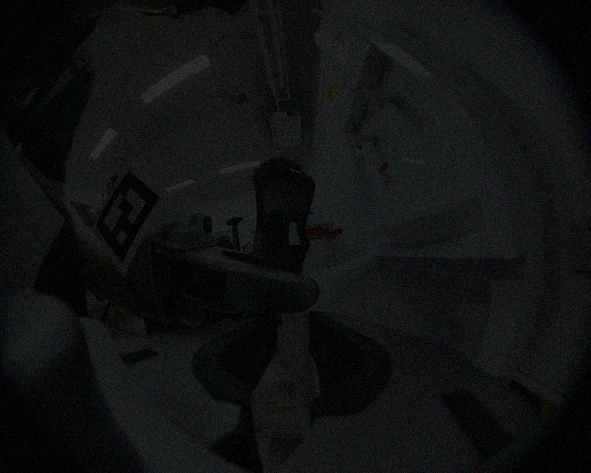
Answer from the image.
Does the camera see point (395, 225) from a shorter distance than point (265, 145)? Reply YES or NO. YES
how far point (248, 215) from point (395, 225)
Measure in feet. 15.0 ft
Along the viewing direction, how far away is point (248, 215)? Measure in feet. 14.2 ft
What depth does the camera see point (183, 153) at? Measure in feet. 9.1 ft
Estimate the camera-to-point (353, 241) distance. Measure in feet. 3.9 ft
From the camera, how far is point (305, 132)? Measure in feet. 8.5 ft
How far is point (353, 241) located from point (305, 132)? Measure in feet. 9.2 ft
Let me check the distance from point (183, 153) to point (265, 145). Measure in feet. 7.5 ft
